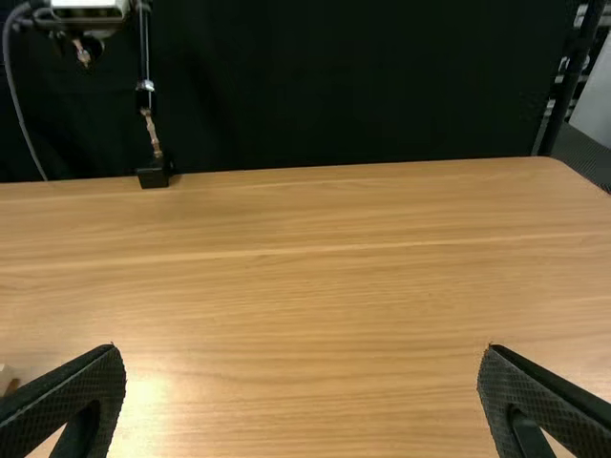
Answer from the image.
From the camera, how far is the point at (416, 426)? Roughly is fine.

28 centimeters

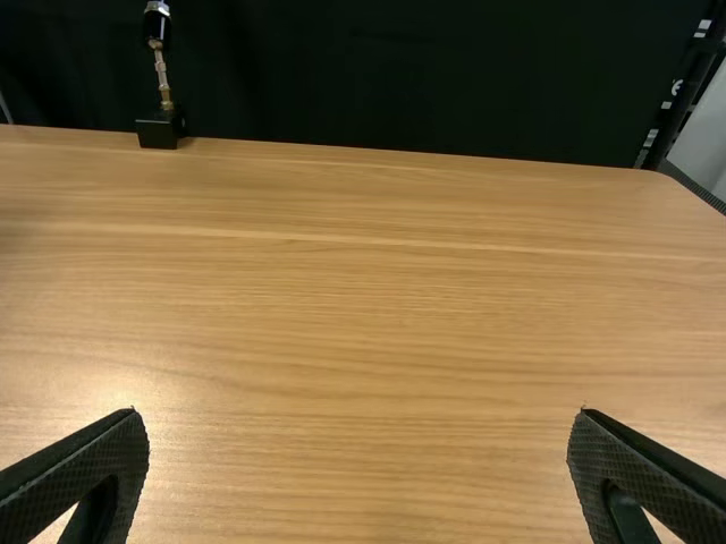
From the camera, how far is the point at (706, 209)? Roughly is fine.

54 centimeters

